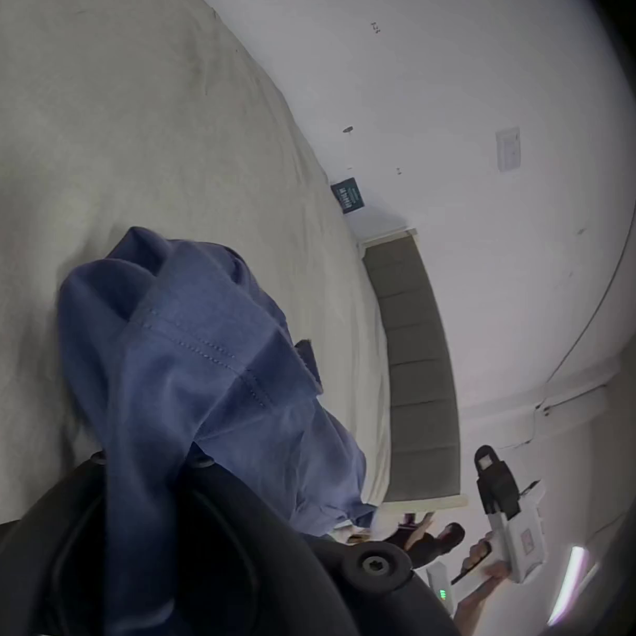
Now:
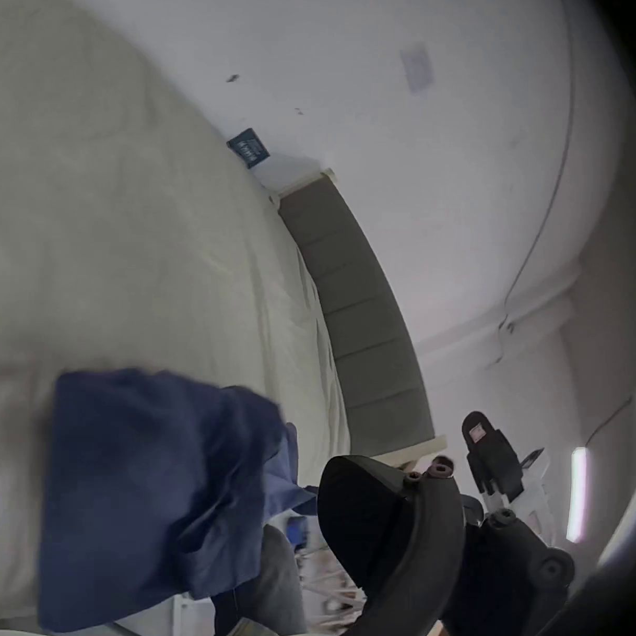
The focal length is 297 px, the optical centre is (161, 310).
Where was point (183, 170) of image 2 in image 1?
[322, 224]
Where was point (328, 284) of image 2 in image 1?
[397, 338]
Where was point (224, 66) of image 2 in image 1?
[342, 117]
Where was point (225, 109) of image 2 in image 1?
[334, 156]
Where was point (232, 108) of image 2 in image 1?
[341, 156]
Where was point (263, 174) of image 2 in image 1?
[355, 222]
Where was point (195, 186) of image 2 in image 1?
[327, 240]
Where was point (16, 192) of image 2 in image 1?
[271, 242]
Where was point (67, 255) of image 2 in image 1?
[293, 297]
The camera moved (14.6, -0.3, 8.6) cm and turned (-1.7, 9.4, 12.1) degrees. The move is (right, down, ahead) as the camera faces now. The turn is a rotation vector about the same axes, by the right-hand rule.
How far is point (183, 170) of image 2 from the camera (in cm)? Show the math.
Match in image 1: (322, 224)
Lens distortion: too large to triangulate
Depth: about 45.4 cm
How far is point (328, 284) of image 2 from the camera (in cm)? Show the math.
Match in image 1: (397, 338)
Lens distortion: too large to triangulate
Depth: about 94.3 cm
